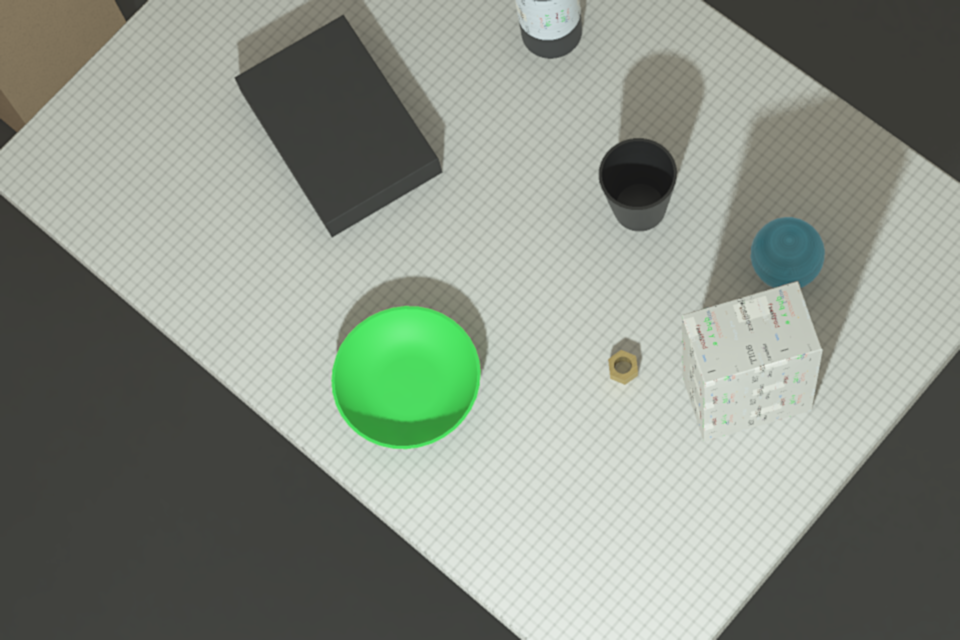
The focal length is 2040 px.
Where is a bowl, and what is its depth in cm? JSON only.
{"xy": [405, 377], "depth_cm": 187.7}
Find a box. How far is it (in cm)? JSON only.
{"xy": [338, 125], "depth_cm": 193.6}
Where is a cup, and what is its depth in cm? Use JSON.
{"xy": [638, 182], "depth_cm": 191.7}
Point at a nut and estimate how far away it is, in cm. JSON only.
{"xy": [620, 358], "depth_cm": 185.7}
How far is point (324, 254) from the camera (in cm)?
193.1
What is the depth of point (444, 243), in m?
1.922
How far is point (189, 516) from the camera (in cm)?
274.9
